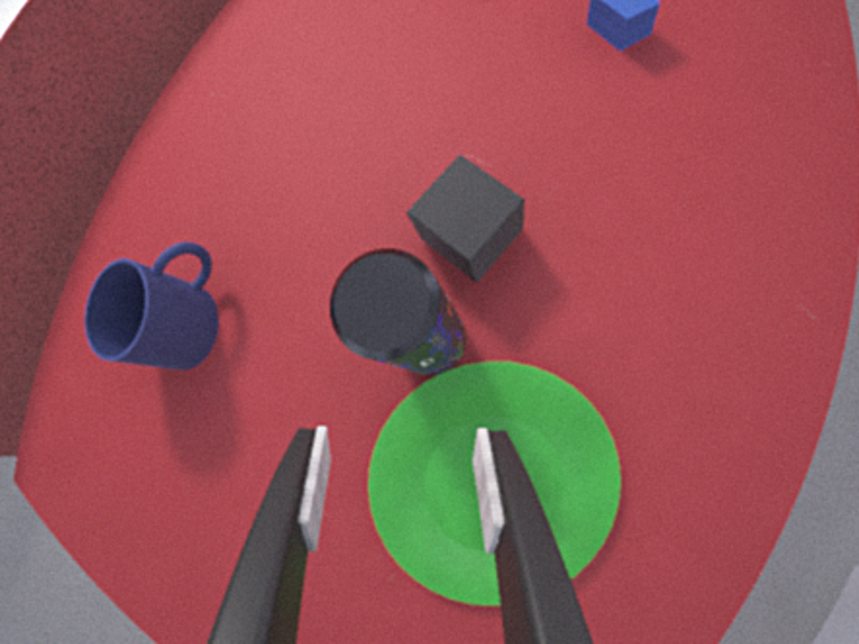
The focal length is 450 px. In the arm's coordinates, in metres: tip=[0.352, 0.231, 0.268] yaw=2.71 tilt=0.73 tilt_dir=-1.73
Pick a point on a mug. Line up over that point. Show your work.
Mug: pixel (167, 319)
Going straight down, the gripper lands at: (472, 413)
Gap right in the image ≈ -0.221 m
Gap up in the image ≈ 0.064 m
Image right, in the arm's axes = (cos(yaw), sin(yaw)) = (cos(2.71), sin(2.71)) = (-0.908, 0.418)
Image up, in the arm's axes = (-sin(yaw), cos(yaw)) = (-0.418, -0.908)
Move = gap right × image right + gap up × image up = -0.221 × (-0.908, 0.418) + 0.064 × (-0.418, -0.908) = (0.174, -0.150) m
New position = tip + move = (0.352, 0.231) + (0.174, -0.150) = (0.526, 0.081) m
Length of the move = √(0.174² + (-0.150)²) = 0.230 m
Lined up already (within 0.02 m)? 0.230 ≥ 0.02, so no
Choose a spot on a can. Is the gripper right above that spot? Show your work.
Can: pixel (396, 313)
Going straight down, the gripper lands at: (472, 413)
Gap right in the image ≈ -0.023 m
Gap up in the image ≈ 0.049 m
Image right, in the arm's axes = (cos(yaw), sin(yaw)) = (cos(2.71), sin(2.71)) = (-0.908, 0.418)
Image up, in the arm's axes = (-sin(yaw), cos(yaw)) = (-0.418, -0.908)
Move = gap right × image right + gap up × image up = -0.023 × (-0.908, 0.418) + 0.049 × (-0.418, -0.908) = (0.000, -0.054) m
New position = tip + move = (0.352, 0.231) + (0.000, -0.054) = (0.352, 0.177) m
Length of the move = √(0.000² + (-0.054)²) = 0.054 m
Lined up (within 0.02 m)? 0.054 ≥ 0.02, so no
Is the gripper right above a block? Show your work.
Block: pixel (468, 218)
Going straight down, the gripper lands at: (472, 413)
Gap right in the image ≈ 0.003 m
Gap up in the image ≈ 0.123 m
Image right, in the arm's axes = (cos(yaw), sin(yaw)) = (cos(2.71), sin(2.71)) = (-0.908, 0.418)
Image up, in the arm's axes = (-sin(yaw), cos(yaw)) = (-0.418, -0.908)
Move = gap right × image right + gap up × image up = 0.003 × (-0.908, 0.418) + 0.123 × (-0.418, -0.908) = (-0.054, -0.110) m
New position = tip + move = (0.352, 0.231) + (-0.054, -0.110) = (0.298, 0.121) m
Length of the move = √((-0.054)² + (-0.110)²) = 0.123 m
Lined up (within 0.02 m)? 0.123 ≥ 0.02, so no
